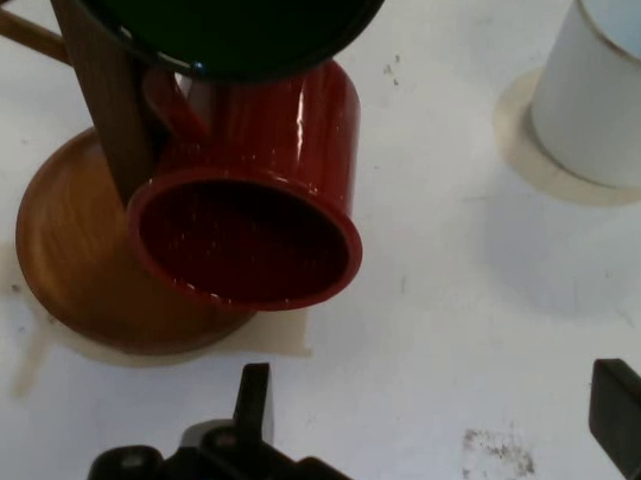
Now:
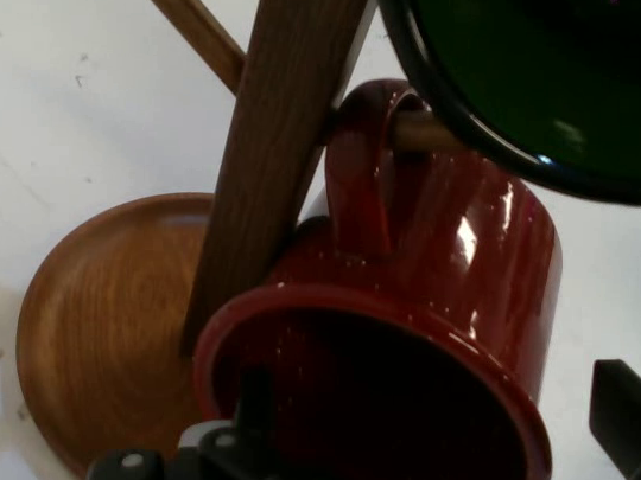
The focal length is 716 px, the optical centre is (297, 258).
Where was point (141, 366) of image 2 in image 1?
[114, 260]
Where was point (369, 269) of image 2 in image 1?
[202, 148]
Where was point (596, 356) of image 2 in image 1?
[449, 124]
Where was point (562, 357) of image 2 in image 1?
[423, 135]
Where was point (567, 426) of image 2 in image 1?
[436, 184]
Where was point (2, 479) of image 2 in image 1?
[56, 363]
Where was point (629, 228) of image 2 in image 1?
[461, 6]
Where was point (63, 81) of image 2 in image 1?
out of view
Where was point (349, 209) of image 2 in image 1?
[173, 116]
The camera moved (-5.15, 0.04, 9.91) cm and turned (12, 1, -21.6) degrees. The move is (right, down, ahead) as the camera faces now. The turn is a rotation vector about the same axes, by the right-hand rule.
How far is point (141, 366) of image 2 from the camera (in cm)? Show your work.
Same point in image 1: (114, 260)
Lens distortion: small
Without the rotation = (114, 260) rotated by (-12, -1, 21.6) degrees = (83, 337)
Parallax in x = 83 − 141 = -58 px
Pixels from centre = 83 − 297 = -214 px
Depth = (focal length × move right − pixels from centre × move ahead) ÷ parallax = (716 × (-5.15) − (-214) × 9.91) ÷ (-58) = (-3687.4 − (-2120.74)) ÷ (-58) = -1566.66 ÷ (-58) = 27.0 cm
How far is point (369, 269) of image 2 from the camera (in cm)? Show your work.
Same point in image 1: (202, 148)
Lens distortion: small
Without the rotation = (202, 148) rotated by (-12, -1, 21.6) degrees = (210, 266)
Parallax in x = 210 − 369 = -159 px
Pixels from centre = 210 − 297 = -87 px
Depth = (focal length × move right − pixels from centre × move ahead) ÷ parallax = (716 × (-5.15) − (-87) × 9.91) ÷ (-159) = (-3687.4 − (-862.17)) ÷ (-159) = -2825.23 ÷ (-159) = 17.8 cm
